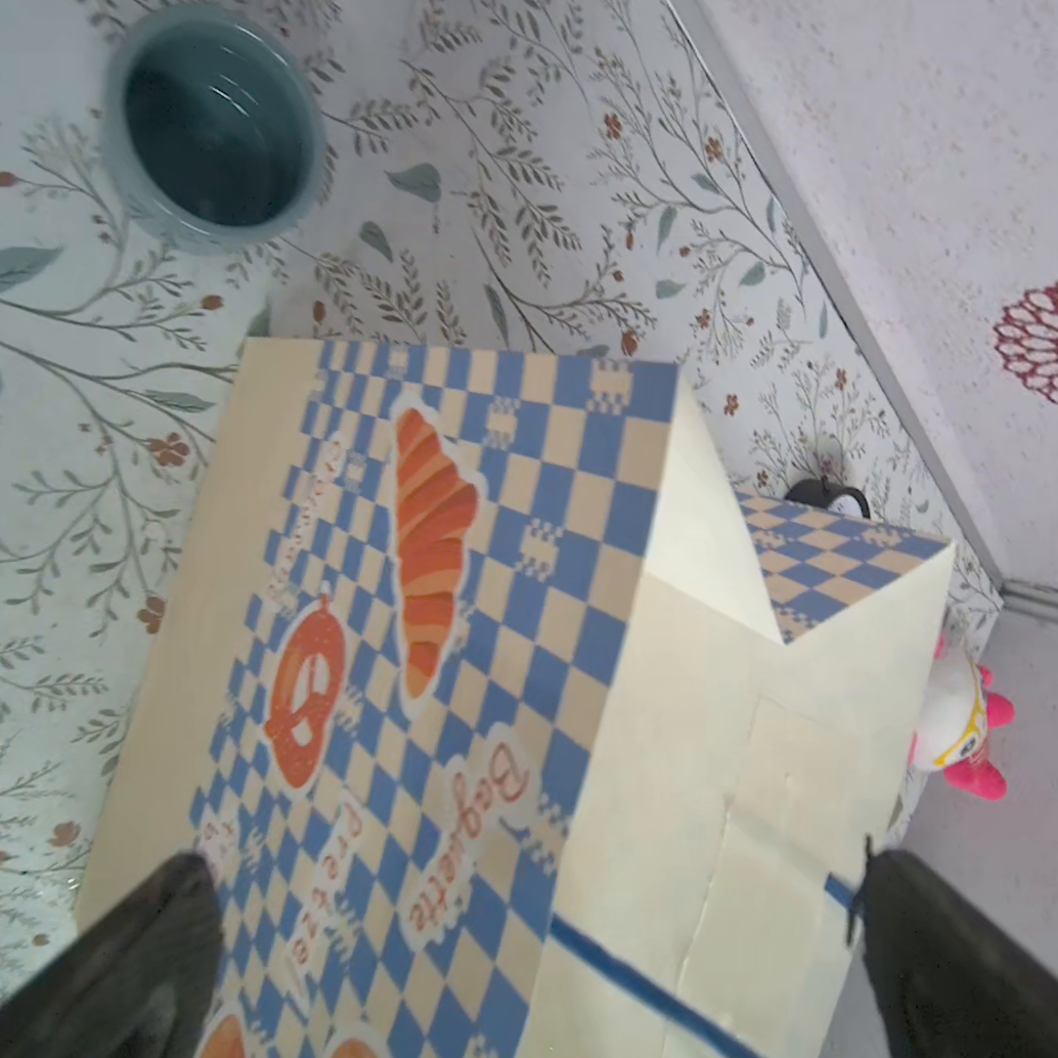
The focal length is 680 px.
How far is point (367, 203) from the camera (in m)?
0.36
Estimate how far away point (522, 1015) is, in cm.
12.7
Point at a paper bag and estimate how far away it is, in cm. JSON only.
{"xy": [435, 635], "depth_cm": 17.1}
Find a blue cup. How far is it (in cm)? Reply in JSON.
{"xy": [210, 119], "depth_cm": 30.9}
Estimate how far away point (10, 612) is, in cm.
30.6
